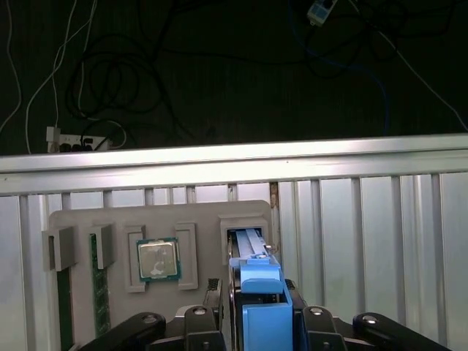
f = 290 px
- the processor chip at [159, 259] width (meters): 0.036
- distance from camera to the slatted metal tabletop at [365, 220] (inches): 11.1
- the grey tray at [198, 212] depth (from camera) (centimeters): 27.0
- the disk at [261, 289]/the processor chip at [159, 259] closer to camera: disk
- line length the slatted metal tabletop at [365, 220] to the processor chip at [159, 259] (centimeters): 20.0
